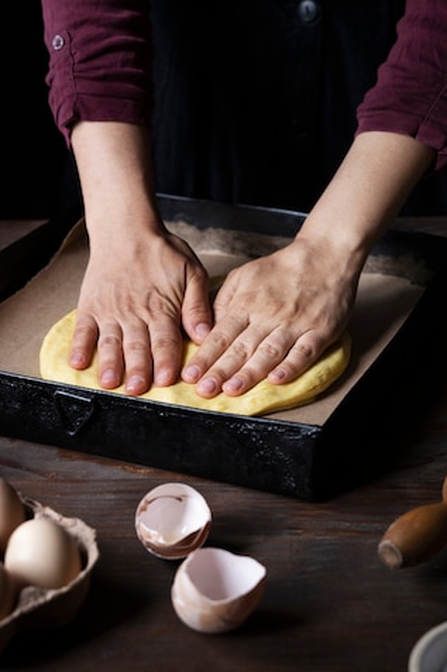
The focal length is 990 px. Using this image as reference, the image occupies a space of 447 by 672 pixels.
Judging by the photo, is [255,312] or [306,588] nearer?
[306,588]

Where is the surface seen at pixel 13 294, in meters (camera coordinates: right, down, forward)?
(-0.32, -0.06, 1.49)

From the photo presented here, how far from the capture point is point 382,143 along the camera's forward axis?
1341 mm

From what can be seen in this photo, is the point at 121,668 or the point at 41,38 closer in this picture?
the point at 121,668

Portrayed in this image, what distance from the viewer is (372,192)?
132 centimetres

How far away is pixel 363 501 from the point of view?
105 cm

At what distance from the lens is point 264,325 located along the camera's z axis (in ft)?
4.14

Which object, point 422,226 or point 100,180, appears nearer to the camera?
point 100,180

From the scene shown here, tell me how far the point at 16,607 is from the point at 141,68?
0.88m

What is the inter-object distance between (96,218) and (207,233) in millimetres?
308

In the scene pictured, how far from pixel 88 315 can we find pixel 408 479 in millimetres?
475

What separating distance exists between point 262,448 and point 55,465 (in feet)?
0.82

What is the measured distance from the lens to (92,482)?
1086mm

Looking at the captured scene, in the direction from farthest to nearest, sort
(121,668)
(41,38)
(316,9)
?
(41,38) → (316,9) → (121,668)

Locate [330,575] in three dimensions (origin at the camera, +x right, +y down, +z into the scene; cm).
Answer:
(10, 23, 95)

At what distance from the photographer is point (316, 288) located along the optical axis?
129 centimetres

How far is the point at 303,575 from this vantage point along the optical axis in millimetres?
950

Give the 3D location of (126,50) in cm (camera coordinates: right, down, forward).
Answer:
(-14, -41, 142)

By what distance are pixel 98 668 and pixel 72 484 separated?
0.28 m

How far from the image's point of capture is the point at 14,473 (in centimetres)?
110

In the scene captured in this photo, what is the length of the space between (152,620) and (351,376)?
0.51 m

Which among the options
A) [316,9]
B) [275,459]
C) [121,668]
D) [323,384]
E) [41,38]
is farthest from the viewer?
[41,38]

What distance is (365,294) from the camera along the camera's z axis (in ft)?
4.96
